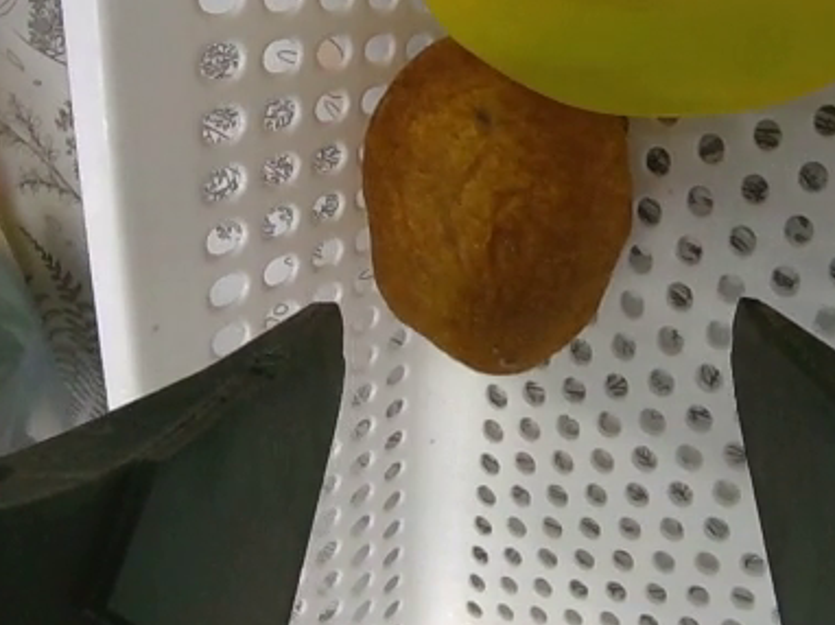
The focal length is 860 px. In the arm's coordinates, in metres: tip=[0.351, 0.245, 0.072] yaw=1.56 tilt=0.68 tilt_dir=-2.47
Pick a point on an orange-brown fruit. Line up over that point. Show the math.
Orange-brown fruit: at (497, 189)
Going straight down, the gripper lands at: (577, 285)
Error right in the image ≈ -0.012 m
Error up in the image ≈ 0.020 m
Image right, in the arm's axes = (cos(yaw), sin(yaw)) = (cos(1.56), sin(1.56)) = (0.011, 1.000)
Image up, in the arm's axes = (-sin(yaw), cos(yaw)) = (-1.000, 0.011)
Move = error right * image right + error up * image up = -0.012 * (0.011, 1.000) + 0.020 * (-1.000, 0.011) = (-0.020, -0.012) m
New position = tip + move = (0.351, 0.245) + (-0.020, -0.012) = (0.331, 0.233) m
Distance to move = sqrt((-0.020)^2 + (-0.012)^2) = 0.023 m
Already lined up (within 0.02 m)? 0.023 >= 0.02, so no
